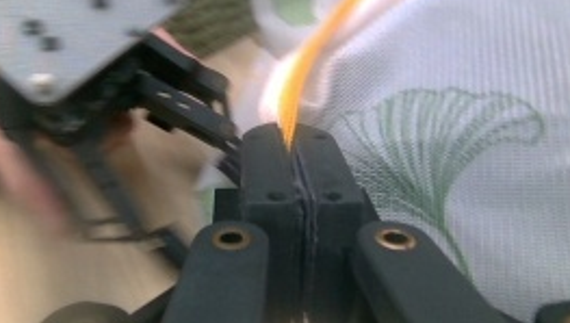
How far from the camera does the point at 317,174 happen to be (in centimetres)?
9.0

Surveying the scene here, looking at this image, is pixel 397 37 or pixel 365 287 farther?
pixel 397 37

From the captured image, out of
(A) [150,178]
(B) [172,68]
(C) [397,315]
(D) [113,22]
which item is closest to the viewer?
(C) [397,315]

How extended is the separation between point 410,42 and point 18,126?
0.488 ft

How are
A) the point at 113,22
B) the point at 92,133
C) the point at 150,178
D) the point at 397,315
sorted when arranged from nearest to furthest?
the point at 397,315, the point at 113,22, the point at 92,133, the point at 150,178

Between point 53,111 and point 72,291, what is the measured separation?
3.94 inches

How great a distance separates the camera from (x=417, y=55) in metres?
0.129

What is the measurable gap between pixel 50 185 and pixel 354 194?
152 millimetres

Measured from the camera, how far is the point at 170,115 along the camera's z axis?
20.4cm

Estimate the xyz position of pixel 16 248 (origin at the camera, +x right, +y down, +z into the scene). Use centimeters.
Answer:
(-15.0, 4.8, 25.1)

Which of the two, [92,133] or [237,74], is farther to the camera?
[237,74]

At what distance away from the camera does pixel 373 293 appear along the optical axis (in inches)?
2.63

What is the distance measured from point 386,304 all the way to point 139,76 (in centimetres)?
16.1

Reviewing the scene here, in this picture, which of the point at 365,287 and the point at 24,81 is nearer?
the point at 365,287

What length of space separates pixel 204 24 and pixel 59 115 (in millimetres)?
149

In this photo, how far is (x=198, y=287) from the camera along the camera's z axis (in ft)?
0.201

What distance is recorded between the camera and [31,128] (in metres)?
0.180

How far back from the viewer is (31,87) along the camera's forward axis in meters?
0.130

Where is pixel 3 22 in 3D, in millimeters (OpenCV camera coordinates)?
(-83, -41, 129)

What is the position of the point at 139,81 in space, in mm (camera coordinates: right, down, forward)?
(-62, -34, 194)

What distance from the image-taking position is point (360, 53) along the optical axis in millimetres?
136

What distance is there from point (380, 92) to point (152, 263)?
0.150 meters

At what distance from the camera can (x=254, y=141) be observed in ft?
0.348
